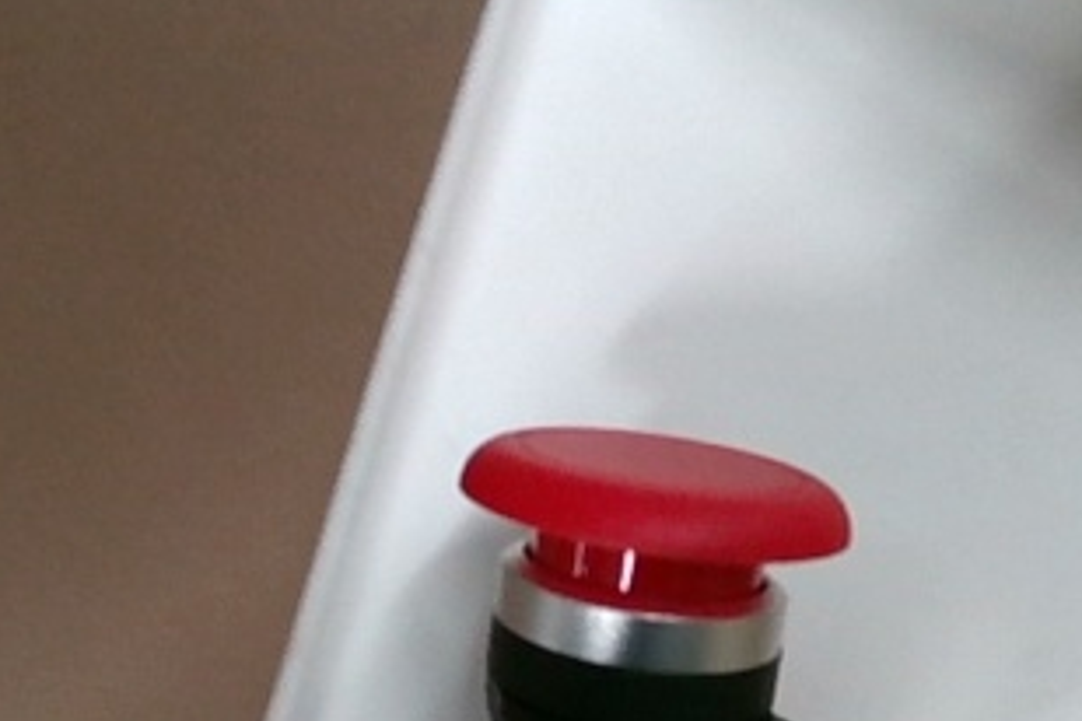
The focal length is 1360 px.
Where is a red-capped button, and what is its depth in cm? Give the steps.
Position in the image: (667, 526)
Edges: (474, 500), (842, 546)
Span in the image = √((842 − 474)² + (546 − 500)²) = 371 px
True span ≈ 3.7 cm
Distance = focal length × true span / span in the image = 1360 × 3.7 / 371 = 13.6 cm
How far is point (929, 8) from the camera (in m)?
0.17
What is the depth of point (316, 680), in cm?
16.8
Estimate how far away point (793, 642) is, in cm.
19.2
